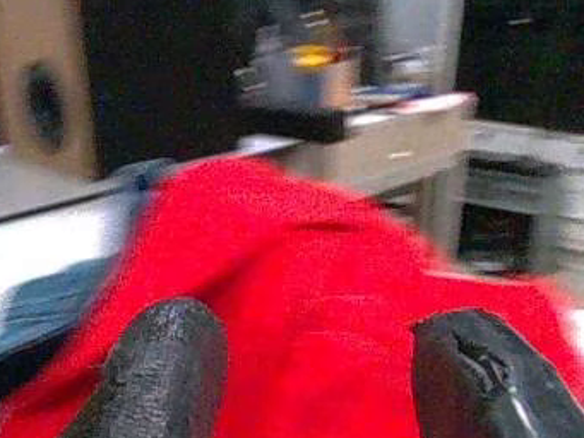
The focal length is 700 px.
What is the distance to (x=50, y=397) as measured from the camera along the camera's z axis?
198 millimetres

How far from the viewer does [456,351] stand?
0.272 ft

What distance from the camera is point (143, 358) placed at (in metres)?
0.076

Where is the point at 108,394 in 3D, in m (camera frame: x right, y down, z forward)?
(-0.019, 0.018, 0.069)

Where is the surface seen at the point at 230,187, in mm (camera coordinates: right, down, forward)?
(-22, -10, 242)

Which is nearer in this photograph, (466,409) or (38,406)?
(466,409)

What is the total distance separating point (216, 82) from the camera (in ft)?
3.053

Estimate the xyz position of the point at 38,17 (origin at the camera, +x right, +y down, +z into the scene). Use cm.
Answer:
(-30.3, -23.8, 83.9)

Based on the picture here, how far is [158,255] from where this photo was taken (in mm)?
216

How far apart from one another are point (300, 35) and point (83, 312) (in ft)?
3.128

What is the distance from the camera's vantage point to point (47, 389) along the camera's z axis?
19.8 centimetres

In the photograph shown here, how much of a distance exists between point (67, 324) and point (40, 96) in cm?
72.2

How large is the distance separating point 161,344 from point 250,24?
3.044 feet

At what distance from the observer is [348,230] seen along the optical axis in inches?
9.77

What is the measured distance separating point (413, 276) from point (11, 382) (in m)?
0.138

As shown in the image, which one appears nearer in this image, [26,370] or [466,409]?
[466,409]

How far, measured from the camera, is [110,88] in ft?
2.691

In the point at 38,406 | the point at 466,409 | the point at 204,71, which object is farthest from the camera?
the point at 204,71

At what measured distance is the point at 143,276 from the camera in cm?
21.2

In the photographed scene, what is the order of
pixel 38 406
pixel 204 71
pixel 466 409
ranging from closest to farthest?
1. pixel 466 409
2. pixel 38 406
3. pixel 204 71

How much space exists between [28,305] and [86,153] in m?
0.551

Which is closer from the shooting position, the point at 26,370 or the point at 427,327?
the point at 427,327

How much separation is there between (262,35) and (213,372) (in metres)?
1.098
